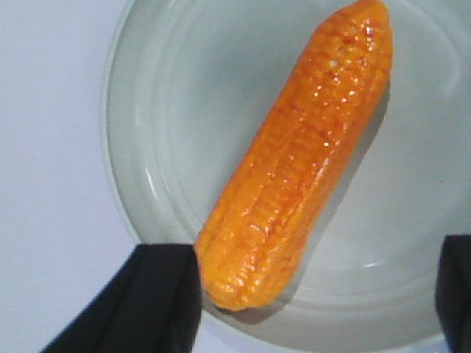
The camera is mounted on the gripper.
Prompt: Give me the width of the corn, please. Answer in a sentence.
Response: Side to side, the width of the corn is about 0.036 m.

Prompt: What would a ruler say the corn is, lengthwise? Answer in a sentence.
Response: The length of the corn is about 0.132 m.

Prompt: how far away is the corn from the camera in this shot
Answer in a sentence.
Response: The corn is at a depth of 0.198 m.

